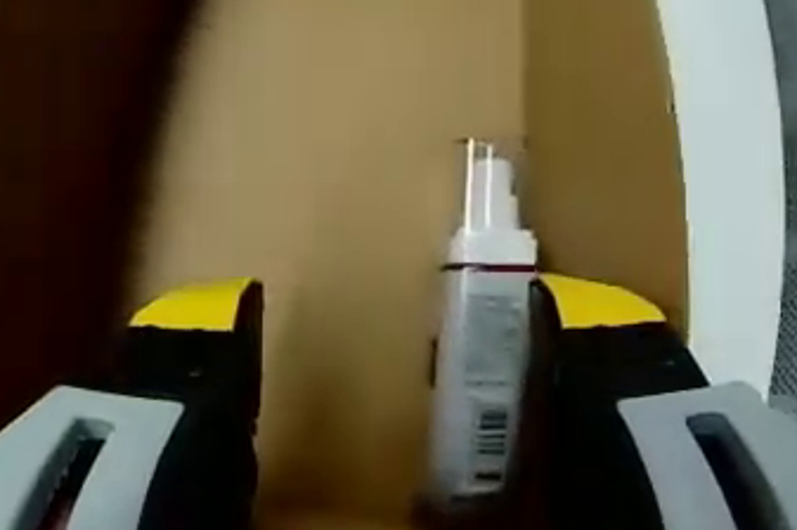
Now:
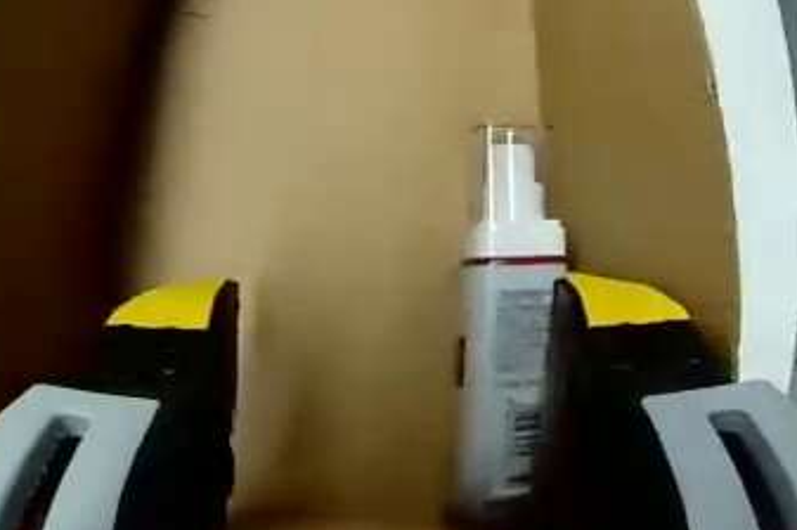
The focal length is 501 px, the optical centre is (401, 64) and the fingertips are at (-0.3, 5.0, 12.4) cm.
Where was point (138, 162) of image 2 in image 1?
[148, 165]
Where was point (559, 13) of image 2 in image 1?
[544, 35]
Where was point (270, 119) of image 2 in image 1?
[274, 129]
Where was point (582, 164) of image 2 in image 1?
[559, 175]
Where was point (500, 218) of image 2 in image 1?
[476, 227]
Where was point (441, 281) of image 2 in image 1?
[418, 285]
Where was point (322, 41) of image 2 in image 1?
[325, 56]
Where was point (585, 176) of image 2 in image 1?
[561, 186]
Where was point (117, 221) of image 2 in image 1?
[126, 220]
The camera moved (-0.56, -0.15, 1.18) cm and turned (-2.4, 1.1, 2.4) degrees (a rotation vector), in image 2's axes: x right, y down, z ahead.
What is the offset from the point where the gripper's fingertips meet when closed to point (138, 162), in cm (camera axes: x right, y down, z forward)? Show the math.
In image 1: (148, 165)
Lens distortion: too large to triangulate
Depth ≈ 14.4 cm
Right of the camera ≈ -8.5 cm
Down from the camera ≈ 3.1 cm
From the fingertips = (right, down, depth) - fingertips = (-8.5, 3.1, 14.4) - (-0.3, 5.0, 12.4) = (-8.2, -1.9, 2.0) cm
Between the fingers? no
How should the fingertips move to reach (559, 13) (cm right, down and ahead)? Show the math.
In image 1: (544, 35)
Lens distortion: small
With the camera's turn undone = (544, 35) rotated by (2.4, -1.1, -2.4) degrees = (532, 8)
Parallax in x = 532 - 559 = -27 px
Pixels from centre = 532 - 401 = 131 px
Depth = (focal length × move right - pixels from centre × move ahead) / parallax = (501 × (-0.56) - 131 × 1.18) / (-27) = (-280.56 - 154.58) / (-27) = -435.14 / (-27) = 16.1 cm
Right of the camera ≈ 5.3 cm
Down from the camera ≈ -1.7 cm
From the fingertips = (right, down, depth) - fingertips = (5.3, -1.7, 16.1) - (-0.3, 5.0, 12.4) = (5.6, -6.7, 3.7) cm
Between the fingers? no
